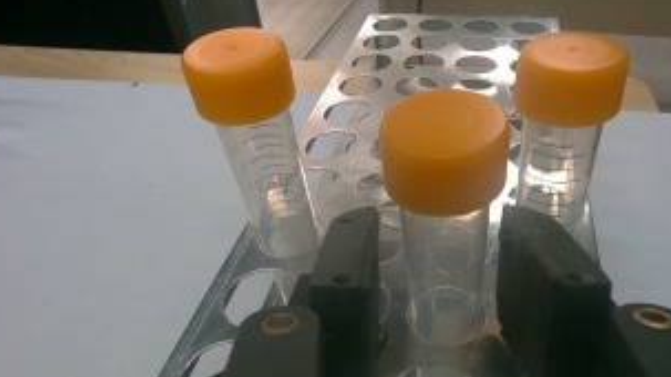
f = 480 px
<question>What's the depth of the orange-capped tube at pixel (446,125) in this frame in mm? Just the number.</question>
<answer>73</answer>
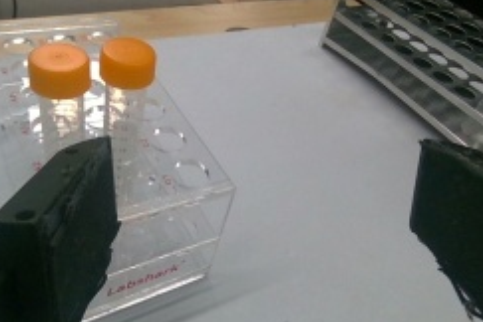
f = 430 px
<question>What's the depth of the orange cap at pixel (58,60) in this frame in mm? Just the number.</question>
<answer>148</answer>
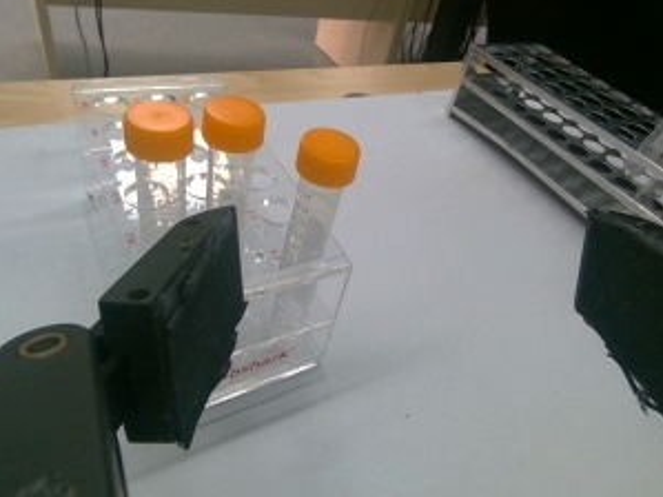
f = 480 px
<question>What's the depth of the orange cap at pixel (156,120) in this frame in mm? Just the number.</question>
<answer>148</answer>
